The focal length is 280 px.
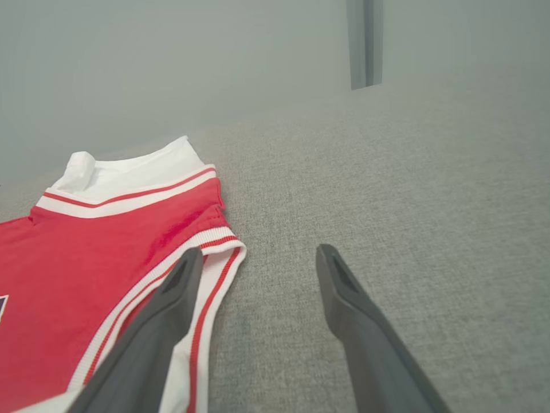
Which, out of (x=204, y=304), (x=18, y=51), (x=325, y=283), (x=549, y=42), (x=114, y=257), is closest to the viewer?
(x=325, y=283)

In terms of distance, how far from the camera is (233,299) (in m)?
0.132

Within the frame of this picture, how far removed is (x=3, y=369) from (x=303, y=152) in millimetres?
222

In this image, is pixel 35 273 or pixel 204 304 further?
pixel 35 273

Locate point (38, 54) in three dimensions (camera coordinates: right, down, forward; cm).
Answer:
(-46.3, -29.7, 50.5)

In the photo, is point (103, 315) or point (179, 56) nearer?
point (103, 315)

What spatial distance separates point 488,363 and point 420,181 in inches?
4.01

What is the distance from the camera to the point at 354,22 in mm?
545

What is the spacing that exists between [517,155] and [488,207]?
5.6cm

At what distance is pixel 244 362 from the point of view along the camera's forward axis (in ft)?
0.365

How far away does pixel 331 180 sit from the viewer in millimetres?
190

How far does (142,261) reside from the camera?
0.154 meters

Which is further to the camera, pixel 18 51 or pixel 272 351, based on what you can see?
pixel 18 51

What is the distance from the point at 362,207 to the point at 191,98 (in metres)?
0.545

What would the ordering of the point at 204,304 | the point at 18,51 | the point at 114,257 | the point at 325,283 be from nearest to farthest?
the point at 325,283 → the point at 204,304 → the point at 114,257 → the point at 18,51

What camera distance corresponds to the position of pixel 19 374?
12.1 cm

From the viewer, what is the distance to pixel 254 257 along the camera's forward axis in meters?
0.149

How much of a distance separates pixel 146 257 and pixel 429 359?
140mm

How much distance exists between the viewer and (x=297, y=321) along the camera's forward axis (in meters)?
0.120

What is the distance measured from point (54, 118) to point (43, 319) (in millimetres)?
632

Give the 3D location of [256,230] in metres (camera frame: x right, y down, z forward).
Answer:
(-0.011, 0.014, 0.165)

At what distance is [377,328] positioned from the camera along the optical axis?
0.244 feet

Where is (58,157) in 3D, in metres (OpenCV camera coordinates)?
(-0.527, -0.120, 0.646)
